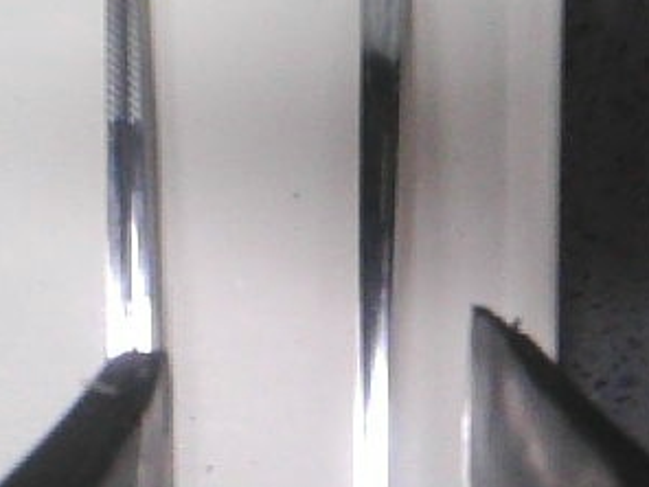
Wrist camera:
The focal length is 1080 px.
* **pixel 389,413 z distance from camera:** 22.5 centimetres
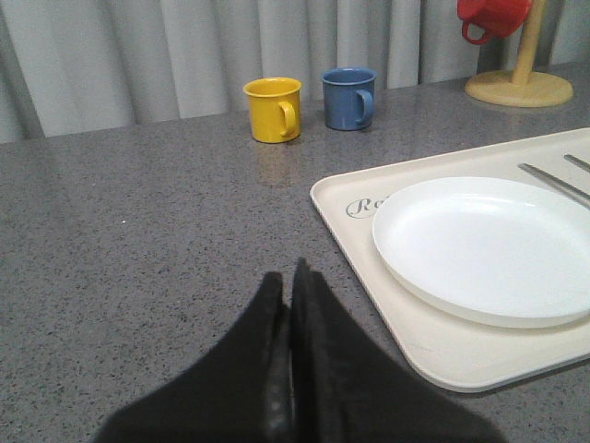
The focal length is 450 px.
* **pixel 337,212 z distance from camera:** 44.1 centimetres
